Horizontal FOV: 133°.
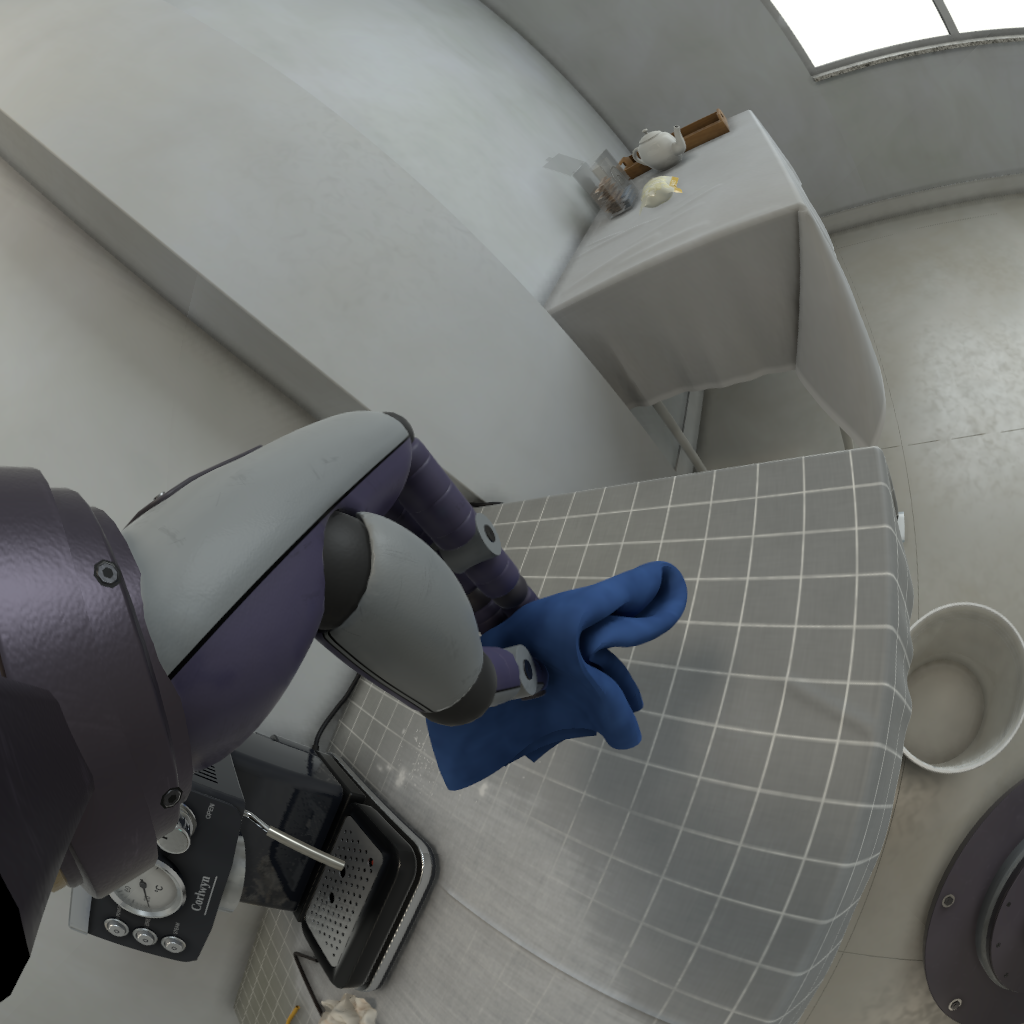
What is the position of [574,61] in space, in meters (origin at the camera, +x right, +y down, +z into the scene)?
(0.274, -1.975, 1.185)

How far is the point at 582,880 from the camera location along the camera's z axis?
22.7cm

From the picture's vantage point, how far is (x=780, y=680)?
227 mm

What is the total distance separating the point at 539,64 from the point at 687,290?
1540 mm

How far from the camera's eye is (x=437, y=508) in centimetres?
14.3

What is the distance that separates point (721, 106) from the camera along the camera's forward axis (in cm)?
115.0

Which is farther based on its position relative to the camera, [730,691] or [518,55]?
[518,55]

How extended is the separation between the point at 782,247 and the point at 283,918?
51.24 inches

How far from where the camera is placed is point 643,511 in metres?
0.395

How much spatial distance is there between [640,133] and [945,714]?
2.335 m

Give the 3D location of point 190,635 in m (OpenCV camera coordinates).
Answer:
(-0.042, 0.016, 0.045)

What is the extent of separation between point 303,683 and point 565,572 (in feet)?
1.321

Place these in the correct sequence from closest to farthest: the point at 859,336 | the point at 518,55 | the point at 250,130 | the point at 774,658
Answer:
the point at 774,658, the point at 250,130, the point at 859,336, the point at 518,55

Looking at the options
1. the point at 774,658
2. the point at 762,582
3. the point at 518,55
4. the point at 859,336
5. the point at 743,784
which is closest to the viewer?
the point at 743,784

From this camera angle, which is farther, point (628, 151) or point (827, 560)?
point (628, 151)

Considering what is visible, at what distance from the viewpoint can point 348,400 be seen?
509 mm

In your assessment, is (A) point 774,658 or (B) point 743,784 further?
(A) point 774,658

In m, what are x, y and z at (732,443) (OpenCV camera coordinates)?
(0.718, -0.223, 1.298)

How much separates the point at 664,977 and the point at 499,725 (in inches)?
8.47

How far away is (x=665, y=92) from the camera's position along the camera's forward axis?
1.193 meters

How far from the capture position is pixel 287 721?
50.8 cm

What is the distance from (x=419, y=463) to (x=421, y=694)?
72 mm

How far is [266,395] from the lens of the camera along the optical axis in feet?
1.755
